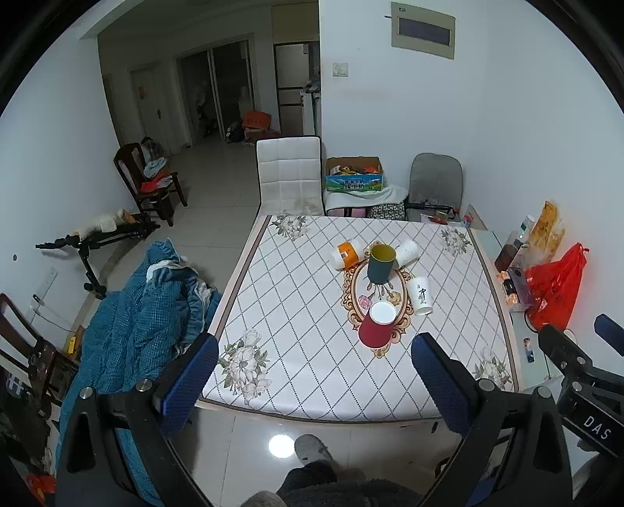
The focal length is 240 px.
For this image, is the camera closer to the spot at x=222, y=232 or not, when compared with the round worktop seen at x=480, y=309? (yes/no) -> This image doesn't seem to have a round worktop in it.
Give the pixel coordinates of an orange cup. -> x=345, y=254
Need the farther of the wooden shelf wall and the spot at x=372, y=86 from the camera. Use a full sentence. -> I don't see any wooden shelf wall in this image.
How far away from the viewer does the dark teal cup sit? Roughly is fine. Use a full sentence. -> Measured from the camera, the dark teal cup is 65 cm away.
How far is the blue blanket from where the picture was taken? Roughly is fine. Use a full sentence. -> In this image, the depth of the blue blanket is roughly 92 cm.
